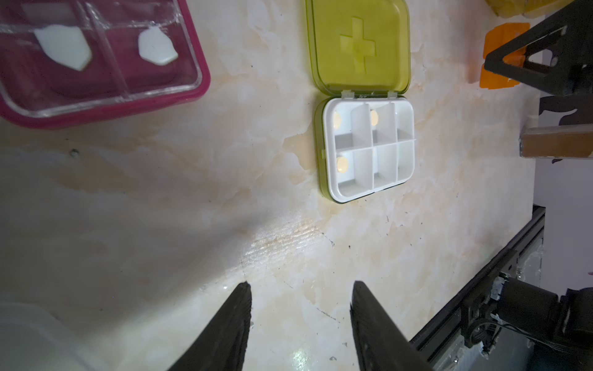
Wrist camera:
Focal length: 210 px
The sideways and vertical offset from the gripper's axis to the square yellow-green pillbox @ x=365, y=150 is 4.9 centimetres to the right and 3.8 centimetres up.
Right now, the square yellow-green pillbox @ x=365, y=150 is 10.2 centimetres from the gripper tips.
